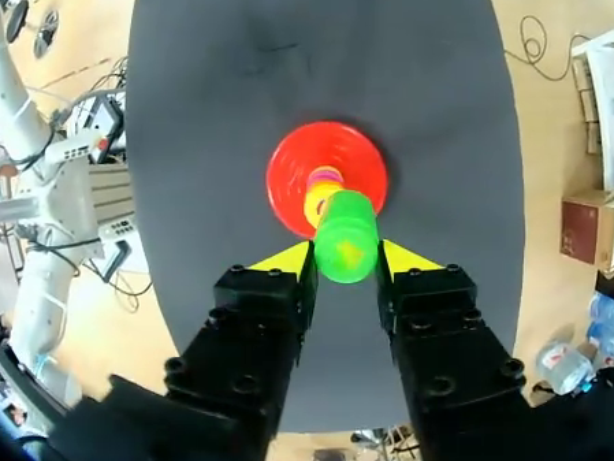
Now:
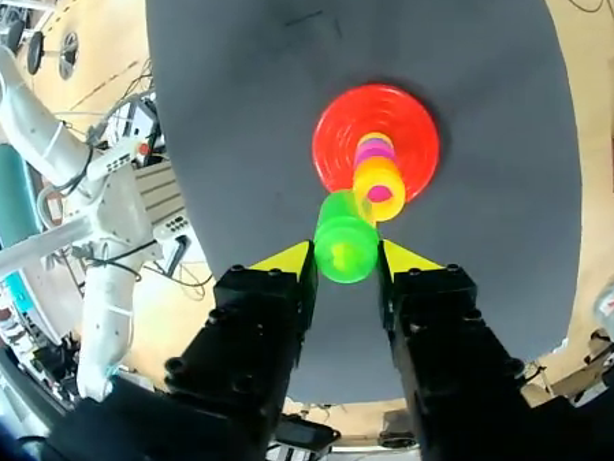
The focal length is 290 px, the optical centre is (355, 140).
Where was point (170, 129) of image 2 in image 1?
[133, 130]
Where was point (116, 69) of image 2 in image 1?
[89, 61]
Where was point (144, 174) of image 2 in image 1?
[98, 171]
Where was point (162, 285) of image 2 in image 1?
[98, 286]
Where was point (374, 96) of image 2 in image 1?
[331, 132]
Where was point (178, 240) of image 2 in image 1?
[118, 245]
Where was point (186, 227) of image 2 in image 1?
[131, 233]
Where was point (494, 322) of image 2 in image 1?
hidden
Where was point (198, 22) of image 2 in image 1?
[181, 32]
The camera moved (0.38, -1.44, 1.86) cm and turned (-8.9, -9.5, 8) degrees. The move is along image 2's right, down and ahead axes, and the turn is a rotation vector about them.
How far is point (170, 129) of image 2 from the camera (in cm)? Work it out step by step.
In image 1: (133, 130)
Lens distortion: too large to triangulate
Depth by eye ≈ 43.2 cm
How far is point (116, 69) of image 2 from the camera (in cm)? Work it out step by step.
In image 1: (89, 61)
Lens distortion: too large to triangulate
Depth by eye ≈ 127.7 cm
